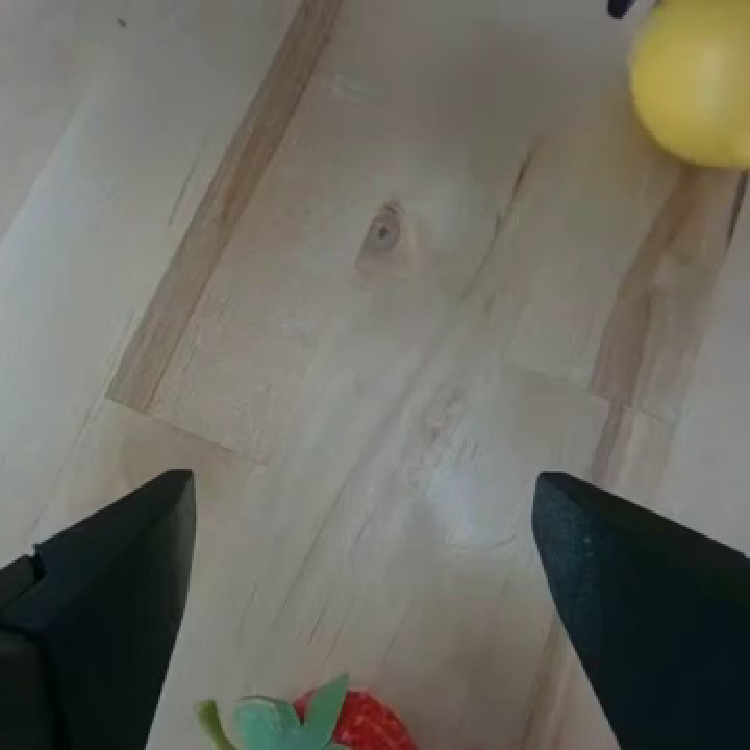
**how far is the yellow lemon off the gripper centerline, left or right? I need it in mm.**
right by 86 mm

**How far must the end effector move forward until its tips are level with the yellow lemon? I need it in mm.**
67 mm

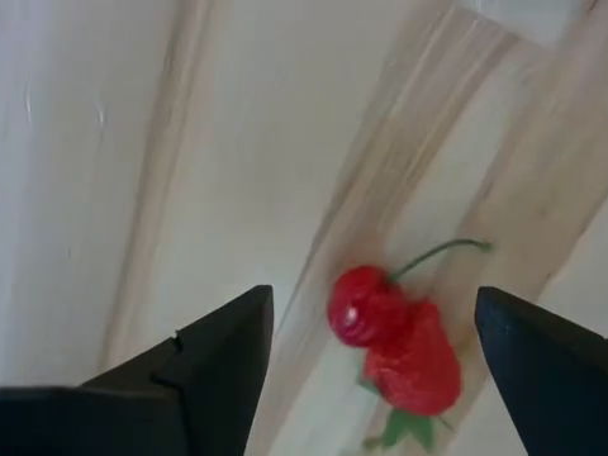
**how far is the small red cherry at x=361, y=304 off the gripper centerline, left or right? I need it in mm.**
left by 3 mm

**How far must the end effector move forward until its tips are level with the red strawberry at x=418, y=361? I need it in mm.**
11 mm

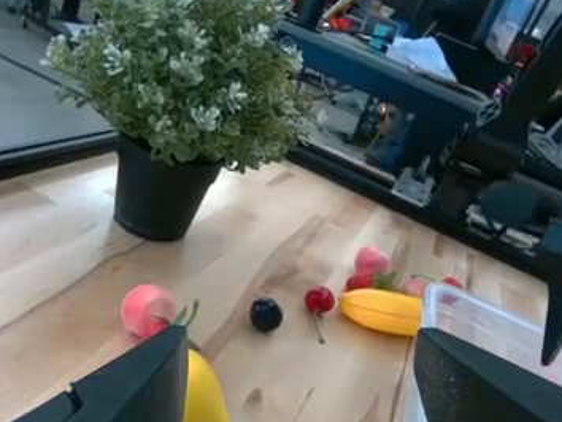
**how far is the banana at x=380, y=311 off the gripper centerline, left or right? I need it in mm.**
right by 93 mm

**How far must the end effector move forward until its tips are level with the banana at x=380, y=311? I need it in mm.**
297 mm

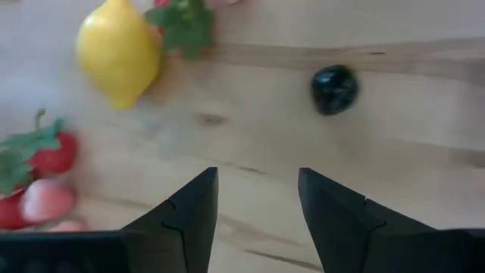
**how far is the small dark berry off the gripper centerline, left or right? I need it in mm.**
right by 34 mm

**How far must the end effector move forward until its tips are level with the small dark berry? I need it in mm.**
26 mm

